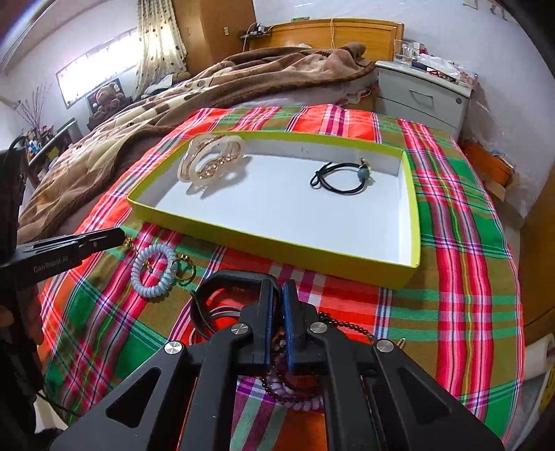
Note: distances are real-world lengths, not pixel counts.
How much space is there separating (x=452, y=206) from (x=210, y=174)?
0.28 meters

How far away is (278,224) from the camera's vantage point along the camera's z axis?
186 mm

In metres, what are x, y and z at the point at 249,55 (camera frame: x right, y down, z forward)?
(-0.178, -1.188, 1.054)

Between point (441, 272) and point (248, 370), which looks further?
point (441, 272)

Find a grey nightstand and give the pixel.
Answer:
[423, 93]

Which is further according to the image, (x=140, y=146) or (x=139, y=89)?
(x=139, y=89)

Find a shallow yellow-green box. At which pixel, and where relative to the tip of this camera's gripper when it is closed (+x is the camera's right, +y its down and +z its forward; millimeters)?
(278, 242), offset (0, -30, 10)

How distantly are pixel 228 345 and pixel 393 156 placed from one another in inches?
9.26

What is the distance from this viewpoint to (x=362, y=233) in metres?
0.17

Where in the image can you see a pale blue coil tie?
[153,274]

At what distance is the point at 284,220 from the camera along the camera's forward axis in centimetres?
18.9

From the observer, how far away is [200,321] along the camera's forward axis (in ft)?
0.44

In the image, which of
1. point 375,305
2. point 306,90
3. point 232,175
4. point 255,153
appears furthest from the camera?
point 306,90

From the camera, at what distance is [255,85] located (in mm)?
551

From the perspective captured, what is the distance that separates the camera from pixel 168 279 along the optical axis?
162mm

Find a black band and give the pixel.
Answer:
(222, 288)

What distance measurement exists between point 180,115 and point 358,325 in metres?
0.63

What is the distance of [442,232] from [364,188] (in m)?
0.09

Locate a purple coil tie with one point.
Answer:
(302, 404)

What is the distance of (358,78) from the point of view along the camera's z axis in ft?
1.95

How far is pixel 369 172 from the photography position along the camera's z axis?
0.20 metres

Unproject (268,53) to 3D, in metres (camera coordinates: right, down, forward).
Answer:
(-0.049, -1.182, 1.036)

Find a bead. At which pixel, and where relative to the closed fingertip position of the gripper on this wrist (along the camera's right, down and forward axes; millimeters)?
(363, 173), offset (90, -98, 74)
